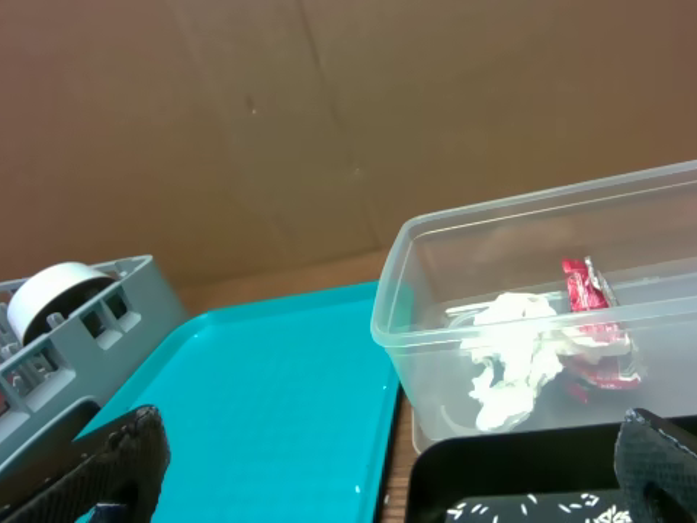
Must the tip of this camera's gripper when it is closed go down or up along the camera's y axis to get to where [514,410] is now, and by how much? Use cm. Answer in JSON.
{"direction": "down", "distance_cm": 5.9}

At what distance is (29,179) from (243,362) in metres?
0.494

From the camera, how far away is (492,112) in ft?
1.767

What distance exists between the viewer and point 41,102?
26.39 inches

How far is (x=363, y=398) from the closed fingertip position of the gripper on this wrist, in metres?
0.304

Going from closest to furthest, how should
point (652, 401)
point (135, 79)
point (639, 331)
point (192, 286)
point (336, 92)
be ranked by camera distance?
point (639, 331)
point (652, 401)
point (336, 92)
point (135, 79)
point (192, 286)

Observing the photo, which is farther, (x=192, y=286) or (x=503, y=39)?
(x=192, y=286)

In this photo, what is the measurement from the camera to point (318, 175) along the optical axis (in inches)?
24.66

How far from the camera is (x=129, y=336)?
54.2 cm

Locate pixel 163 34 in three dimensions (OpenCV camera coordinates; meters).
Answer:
(-0.221, -0.273, 0.583)

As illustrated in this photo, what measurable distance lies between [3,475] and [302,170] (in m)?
0.429

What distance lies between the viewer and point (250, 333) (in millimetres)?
554

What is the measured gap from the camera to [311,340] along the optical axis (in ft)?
1.623

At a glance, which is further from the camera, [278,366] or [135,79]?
[135,79]

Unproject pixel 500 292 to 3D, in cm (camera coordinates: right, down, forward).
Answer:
(14.5, 3.0, 43.8)

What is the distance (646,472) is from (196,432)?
1.325ft

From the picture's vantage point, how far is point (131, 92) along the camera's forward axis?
2.070 ft

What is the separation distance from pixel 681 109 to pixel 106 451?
0.616 m

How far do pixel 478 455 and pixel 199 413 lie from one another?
27.9cm

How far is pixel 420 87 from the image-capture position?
0.545 m

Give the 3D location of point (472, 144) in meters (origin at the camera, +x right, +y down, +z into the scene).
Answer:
(0.152, -0.142, 0.563)

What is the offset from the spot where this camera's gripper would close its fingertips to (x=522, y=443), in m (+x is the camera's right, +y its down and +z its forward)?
(0.089, 0.067, 0.160)

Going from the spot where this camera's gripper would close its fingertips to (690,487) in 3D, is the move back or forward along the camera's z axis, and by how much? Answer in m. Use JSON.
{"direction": "back", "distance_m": 0.027}

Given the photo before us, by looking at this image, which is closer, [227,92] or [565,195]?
[565,195]

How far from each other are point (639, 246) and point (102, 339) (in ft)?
1.759

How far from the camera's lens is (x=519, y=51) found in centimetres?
50.2

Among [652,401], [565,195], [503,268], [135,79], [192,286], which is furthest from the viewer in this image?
[192,286]
